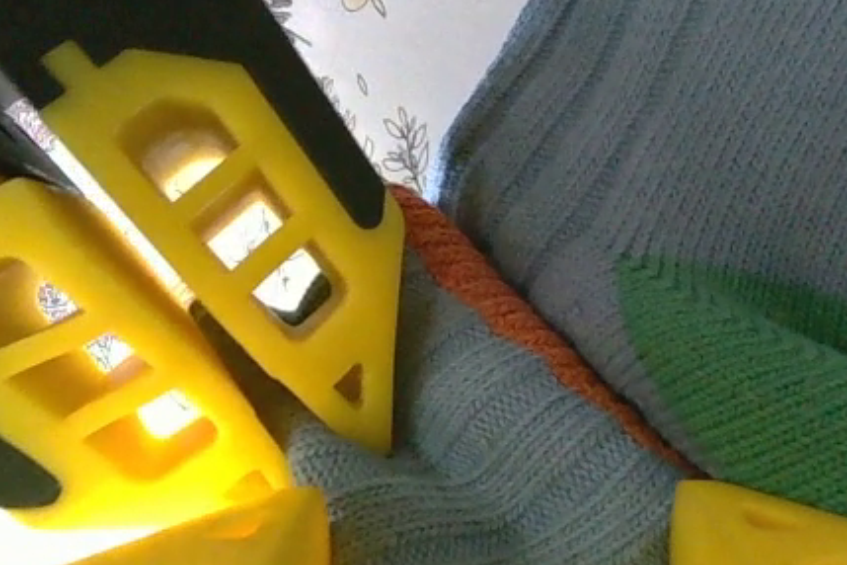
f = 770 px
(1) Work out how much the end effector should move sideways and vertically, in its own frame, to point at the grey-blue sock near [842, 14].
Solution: right: 0.047 metres and up: 0.054 metres
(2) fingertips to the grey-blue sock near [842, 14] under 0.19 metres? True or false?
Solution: true
